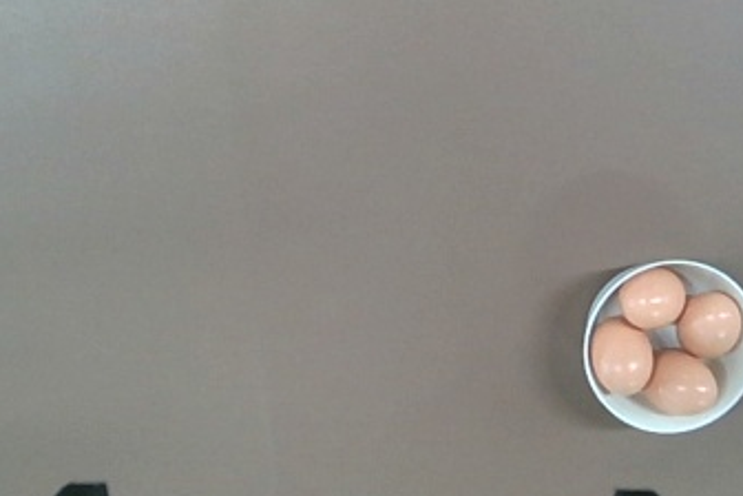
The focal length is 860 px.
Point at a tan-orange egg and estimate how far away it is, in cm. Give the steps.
Pixel: (713, 324)
Endpoints: (677, 325), (741, 325)
Apparent span = 741 - 677 = 64 px
True span ≈ 4.1 cm
Distance = focal length · true span / apparent span = 860 · 4.1 / 64 = 55.1 cm
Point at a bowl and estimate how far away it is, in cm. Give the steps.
Pixel: (737, 368)
Endpoints: (672, 260), (672, 432)
Apparent span = 432 - 260 = 172 px
True span ≈ 11.5 cm
Distance = focal length · true span / apparent span = 860 · 11.5 / 172 = 57.5 cm
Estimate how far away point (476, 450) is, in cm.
61.5
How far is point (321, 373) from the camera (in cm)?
60.4
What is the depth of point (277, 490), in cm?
61.4
